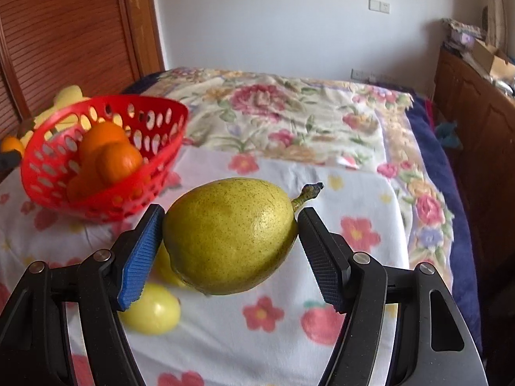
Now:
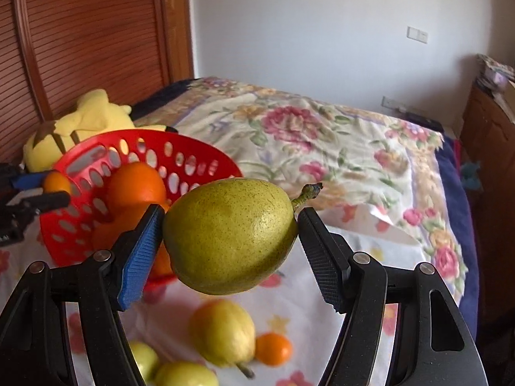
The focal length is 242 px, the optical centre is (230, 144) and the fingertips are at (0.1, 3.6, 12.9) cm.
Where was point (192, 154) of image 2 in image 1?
[152, 110]
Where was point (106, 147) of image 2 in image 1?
[78, 115]
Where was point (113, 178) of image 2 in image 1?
[84, 141]
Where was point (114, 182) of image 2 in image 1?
[85, 144]
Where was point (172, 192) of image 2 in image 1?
[137, 147]
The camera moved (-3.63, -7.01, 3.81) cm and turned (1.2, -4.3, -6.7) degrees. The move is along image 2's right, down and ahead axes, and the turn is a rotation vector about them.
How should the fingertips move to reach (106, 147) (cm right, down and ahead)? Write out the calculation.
In image 1: (78, 115)
Lens distortion: too large to triangulate
Depth by eye ≈ 31.3 cm
Right of the camera ≈ -17.7 cm
Down from the camera ≈ 0.5 cm
Offset = (right, down, depth) - fingertips = (-17.7, 0.5, 31.3) - (0.1, 3.6, 12.9) = (-17.8, -3.1, 18.4) cm
Would closing now pinch that exact spot? no
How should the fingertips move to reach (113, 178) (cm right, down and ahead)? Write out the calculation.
In image 1: (84, 141)
Lens distortion: too large to triangulate
Depth by eye ≈ 27.9 cm
Right of the camera ≈ -14.9 cm
Down from the camera ≈ 4.4 cm
Offset = (right, down, depth) - fingertips = (-14.9, 4.4, 27.9) - (0.1, 3.6, 12.9) = (-15.0, 0.8, 15.0) cm
Would closing now pinch that exact spot? no
